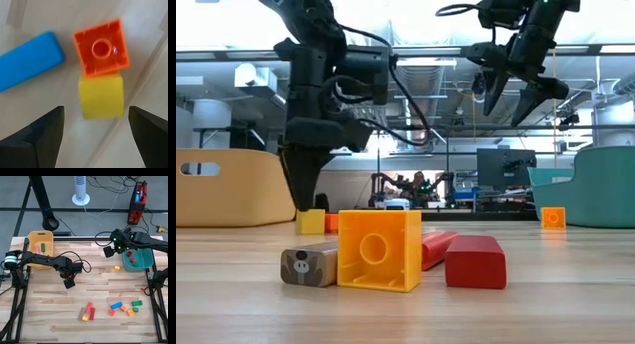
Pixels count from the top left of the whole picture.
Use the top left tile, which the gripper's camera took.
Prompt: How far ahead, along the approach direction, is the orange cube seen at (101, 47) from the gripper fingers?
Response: 8 millimeters

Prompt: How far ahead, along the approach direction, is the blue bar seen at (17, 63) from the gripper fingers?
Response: 16 millimeters

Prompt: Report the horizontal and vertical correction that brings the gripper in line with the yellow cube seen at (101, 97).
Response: 3 millimeters to the right, 12 millimeters up

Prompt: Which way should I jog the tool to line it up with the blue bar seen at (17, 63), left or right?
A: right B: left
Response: B

